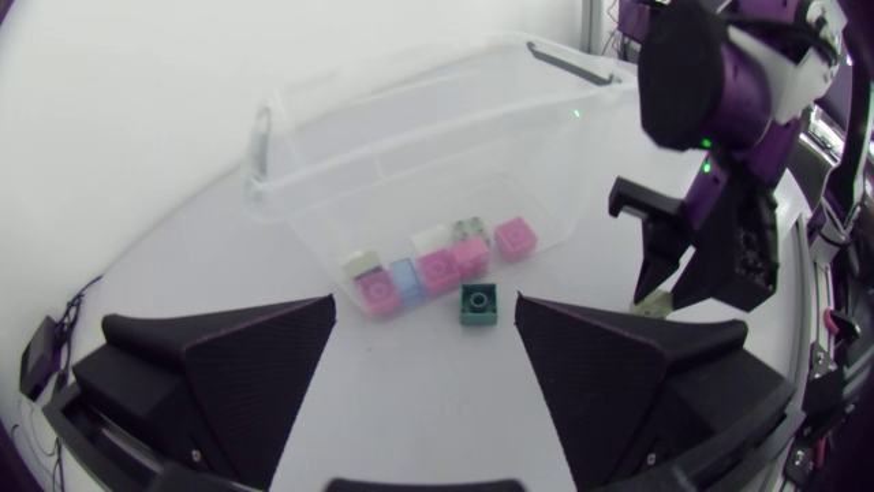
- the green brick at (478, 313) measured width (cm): 3.1
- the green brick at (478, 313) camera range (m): 0.248
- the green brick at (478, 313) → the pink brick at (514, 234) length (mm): 76
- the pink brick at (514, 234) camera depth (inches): 10.5
